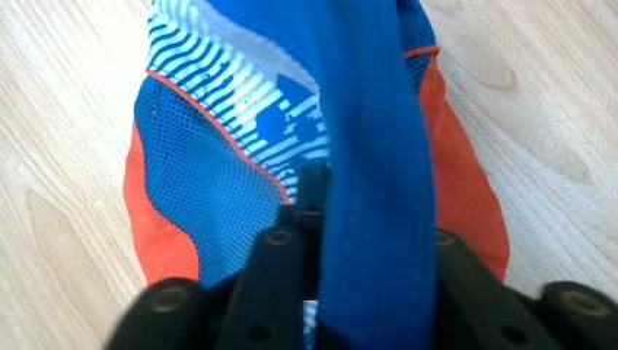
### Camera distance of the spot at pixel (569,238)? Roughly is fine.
about 0.14 m

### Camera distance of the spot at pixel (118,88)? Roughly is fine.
about 0.16 m

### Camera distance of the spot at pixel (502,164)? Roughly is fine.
about 0.14 m

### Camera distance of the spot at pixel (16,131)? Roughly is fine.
about 0.17 m

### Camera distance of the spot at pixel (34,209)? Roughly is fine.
about 0.17 m

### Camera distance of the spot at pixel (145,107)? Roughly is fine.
about 0.10 m

